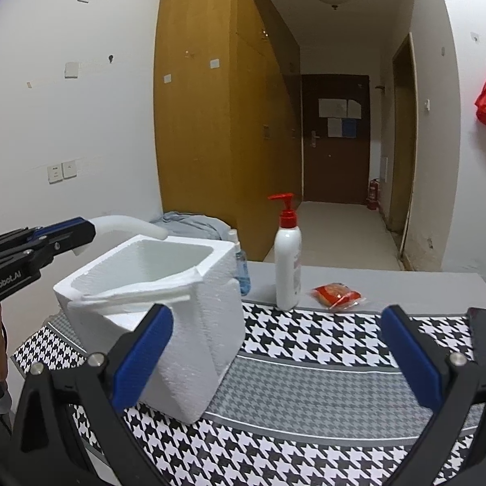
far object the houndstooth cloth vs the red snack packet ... The red snack packet
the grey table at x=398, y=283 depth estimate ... 48 centimeters
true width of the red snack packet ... 7 centimeters
